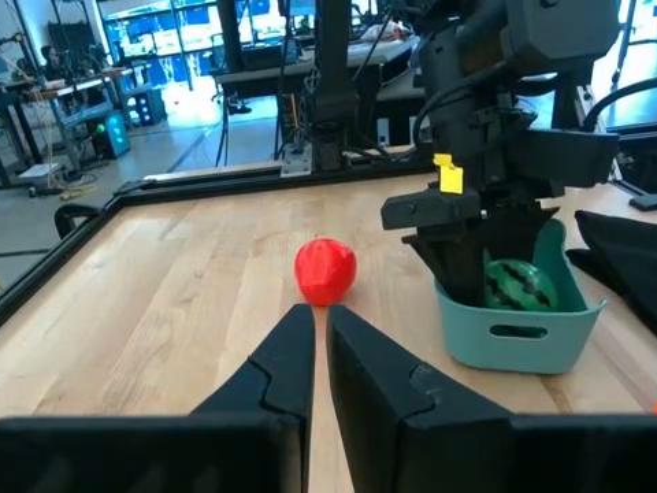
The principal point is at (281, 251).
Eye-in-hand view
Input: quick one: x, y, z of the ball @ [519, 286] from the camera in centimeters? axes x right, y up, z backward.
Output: [16.9, -2.6, -31.4]
